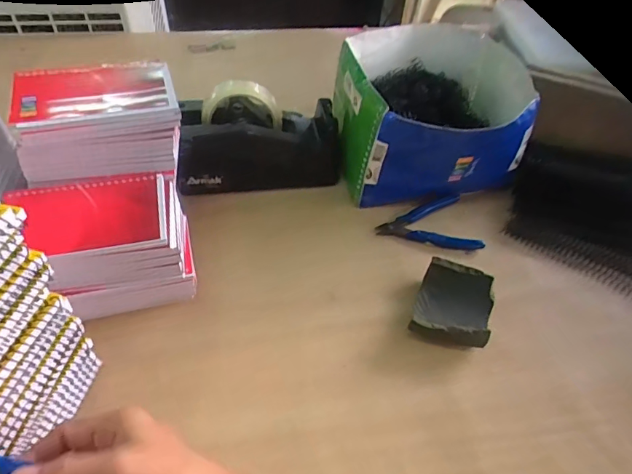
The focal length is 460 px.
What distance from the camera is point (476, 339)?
45.7 centimetres

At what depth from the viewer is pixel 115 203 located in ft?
1.41

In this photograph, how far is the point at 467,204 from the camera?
0.61 meters

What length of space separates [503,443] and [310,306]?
0.22m

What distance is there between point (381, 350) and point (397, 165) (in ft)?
0.71

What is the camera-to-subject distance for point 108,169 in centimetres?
45.2

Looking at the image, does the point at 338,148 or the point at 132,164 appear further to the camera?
the point at 338,148

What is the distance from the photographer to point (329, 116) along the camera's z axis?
0.59 m

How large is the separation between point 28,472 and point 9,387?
80 millimetres

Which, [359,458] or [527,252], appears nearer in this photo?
[359,458]

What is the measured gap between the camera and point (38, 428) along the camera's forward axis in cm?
35.7

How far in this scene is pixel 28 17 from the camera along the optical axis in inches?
33.88

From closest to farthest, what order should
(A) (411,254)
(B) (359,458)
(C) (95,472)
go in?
(C) (95,472) < (B) (359,458) < (A) (411,254)

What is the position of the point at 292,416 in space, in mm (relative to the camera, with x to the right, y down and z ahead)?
(-21, 161, 415)

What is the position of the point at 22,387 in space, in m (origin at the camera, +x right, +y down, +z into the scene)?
(-0.208, 0.107, 0.330)

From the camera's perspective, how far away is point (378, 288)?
0.52m

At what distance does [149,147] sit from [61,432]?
0.849 ft

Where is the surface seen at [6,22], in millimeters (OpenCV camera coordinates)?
(-574, -399, 861)

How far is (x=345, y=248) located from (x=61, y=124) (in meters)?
0.32

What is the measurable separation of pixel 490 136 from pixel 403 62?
0.23m

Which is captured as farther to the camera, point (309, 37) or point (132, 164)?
point (309, 37)

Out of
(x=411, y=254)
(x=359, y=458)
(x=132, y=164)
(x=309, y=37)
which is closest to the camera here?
(x=359, y=458)

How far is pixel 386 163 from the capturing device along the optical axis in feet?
1.80
